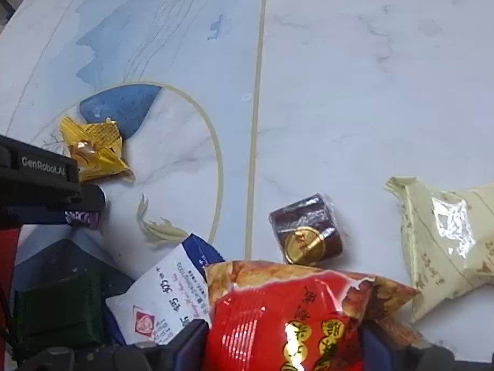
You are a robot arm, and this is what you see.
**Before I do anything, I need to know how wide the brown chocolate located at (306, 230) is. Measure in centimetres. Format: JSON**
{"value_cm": 2.9}

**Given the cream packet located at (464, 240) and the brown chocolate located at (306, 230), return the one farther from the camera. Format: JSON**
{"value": "brown chocolate"}

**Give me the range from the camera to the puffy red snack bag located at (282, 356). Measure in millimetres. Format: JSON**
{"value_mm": 117}

